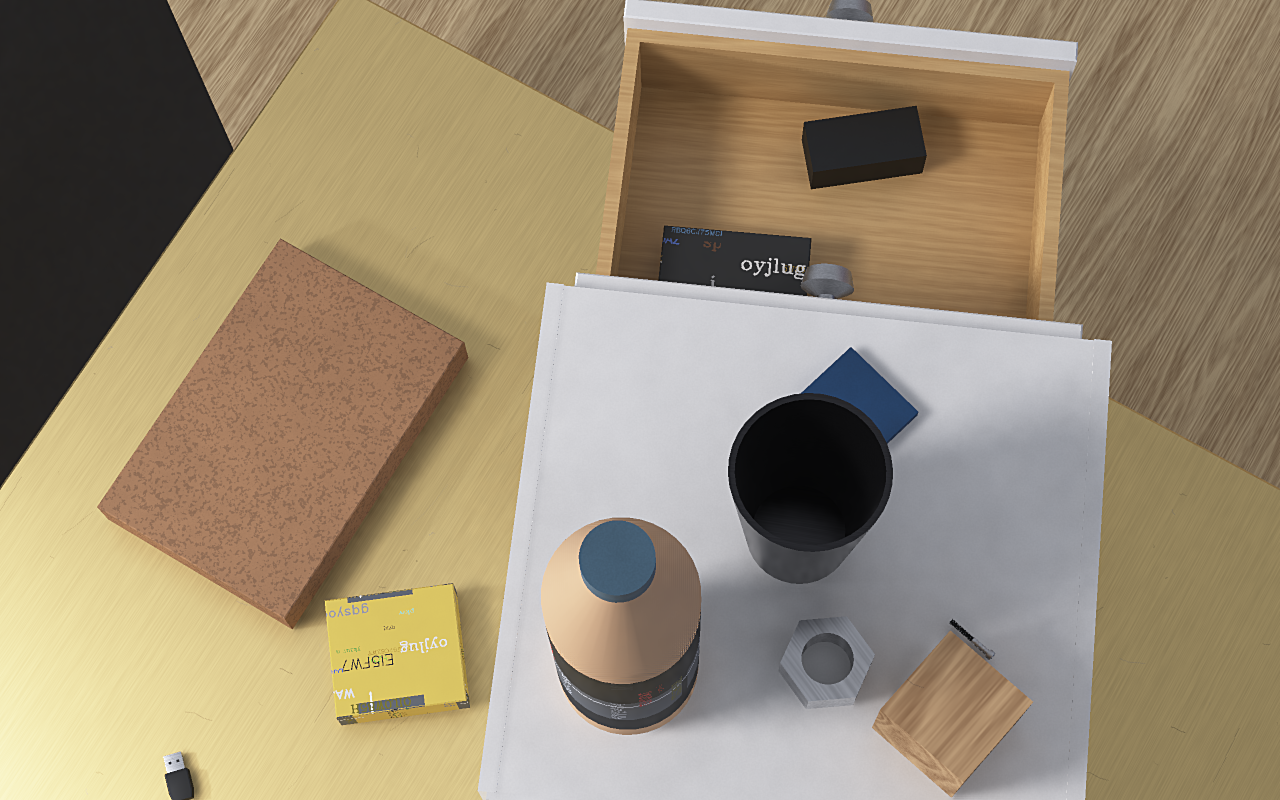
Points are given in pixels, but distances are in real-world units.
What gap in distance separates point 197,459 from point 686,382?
1.742 feet

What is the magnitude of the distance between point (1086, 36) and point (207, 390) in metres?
1.452

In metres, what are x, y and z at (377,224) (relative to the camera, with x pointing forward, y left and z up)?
(1.667, 0.186, 0.124)

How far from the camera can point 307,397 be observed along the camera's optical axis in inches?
62.70

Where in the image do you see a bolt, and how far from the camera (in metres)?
[973, 640], 1.115 metres

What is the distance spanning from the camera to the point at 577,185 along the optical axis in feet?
5.491

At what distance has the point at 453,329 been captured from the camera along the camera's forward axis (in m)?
1.642

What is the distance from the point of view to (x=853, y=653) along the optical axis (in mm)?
1097

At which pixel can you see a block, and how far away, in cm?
(951,713), 105.9 cm

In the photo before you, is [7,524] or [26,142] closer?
[7,524]

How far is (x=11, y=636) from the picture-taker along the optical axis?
158.1cm

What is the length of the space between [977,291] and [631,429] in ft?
0.961

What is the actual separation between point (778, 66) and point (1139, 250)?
4.539 ft

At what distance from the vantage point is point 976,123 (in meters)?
1.386

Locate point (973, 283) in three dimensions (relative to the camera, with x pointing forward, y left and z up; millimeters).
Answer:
(1356, -192, 67)

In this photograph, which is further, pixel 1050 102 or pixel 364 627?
pixel 364 627

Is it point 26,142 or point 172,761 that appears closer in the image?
point 172,761

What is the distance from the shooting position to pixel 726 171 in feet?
4.525

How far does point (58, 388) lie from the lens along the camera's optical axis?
7.299 feet
